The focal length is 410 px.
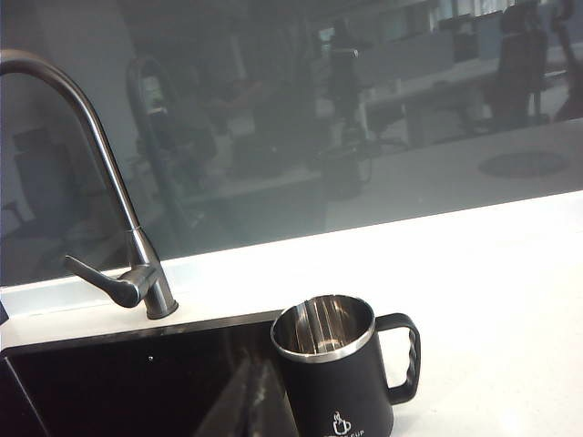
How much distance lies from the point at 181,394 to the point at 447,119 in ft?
1.715

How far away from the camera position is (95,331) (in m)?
0.633

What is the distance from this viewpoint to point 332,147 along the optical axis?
0.616m

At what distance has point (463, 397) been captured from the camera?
0.366m

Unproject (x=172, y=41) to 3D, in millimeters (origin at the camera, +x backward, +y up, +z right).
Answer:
(-585, 247, -174)

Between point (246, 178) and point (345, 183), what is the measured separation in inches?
6.07

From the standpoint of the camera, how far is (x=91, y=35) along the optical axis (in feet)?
1.946

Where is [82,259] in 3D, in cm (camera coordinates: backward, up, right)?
(-71.1, -7.1, -36.6)

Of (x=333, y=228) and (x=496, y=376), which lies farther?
(x=333, y=228)

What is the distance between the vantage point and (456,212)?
621 millimetres

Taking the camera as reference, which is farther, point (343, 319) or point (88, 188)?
point (88, 188)

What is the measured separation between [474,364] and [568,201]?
327 millimetres

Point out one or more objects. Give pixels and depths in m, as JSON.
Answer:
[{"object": "mug", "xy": [337, 372], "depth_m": 0.296}]

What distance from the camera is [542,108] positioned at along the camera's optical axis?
0.569 meters

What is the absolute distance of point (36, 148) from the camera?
25.55 inches

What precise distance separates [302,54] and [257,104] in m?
0.094

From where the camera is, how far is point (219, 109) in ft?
2.010

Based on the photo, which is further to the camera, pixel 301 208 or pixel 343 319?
pixel 301 208
